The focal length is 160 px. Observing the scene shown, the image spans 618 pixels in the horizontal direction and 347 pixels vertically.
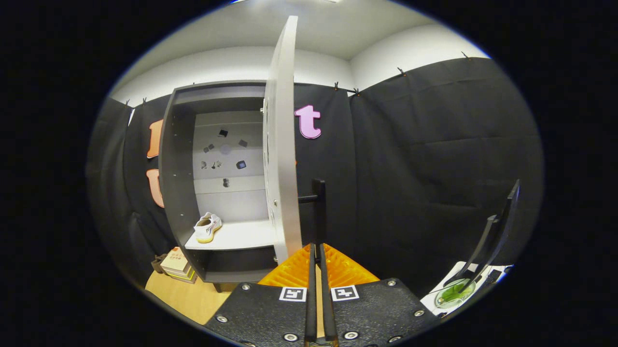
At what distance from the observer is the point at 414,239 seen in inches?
29.67

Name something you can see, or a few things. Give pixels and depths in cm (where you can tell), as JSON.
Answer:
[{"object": "open door", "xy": [282, 144]}, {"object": "shoe cabinet", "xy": [178, 159], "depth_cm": 41.4}]

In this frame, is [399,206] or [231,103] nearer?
[231,103]

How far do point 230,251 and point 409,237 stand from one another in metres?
1.011

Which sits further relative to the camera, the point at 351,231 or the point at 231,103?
the point at 351,231

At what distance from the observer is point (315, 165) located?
1043 millimetres

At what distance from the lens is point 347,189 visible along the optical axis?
1.125m

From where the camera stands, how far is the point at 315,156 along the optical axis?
104.2cm

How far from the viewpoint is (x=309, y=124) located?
1.023 meters

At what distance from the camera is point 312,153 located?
3.397 feet

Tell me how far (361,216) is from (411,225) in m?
0.421

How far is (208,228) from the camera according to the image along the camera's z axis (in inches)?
17.36

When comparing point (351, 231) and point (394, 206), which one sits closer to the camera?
point (394, 206)

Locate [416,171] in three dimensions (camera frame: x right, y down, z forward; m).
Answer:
(0.581, -0.055, 0.761)

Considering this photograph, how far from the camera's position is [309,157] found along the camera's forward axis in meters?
1.030

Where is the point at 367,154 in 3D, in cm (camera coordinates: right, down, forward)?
(38.6, -20.4, 107.2)

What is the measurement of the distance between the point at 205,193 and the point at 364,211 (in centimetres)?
104.2

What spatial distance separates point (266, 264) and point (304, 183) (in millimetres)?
621
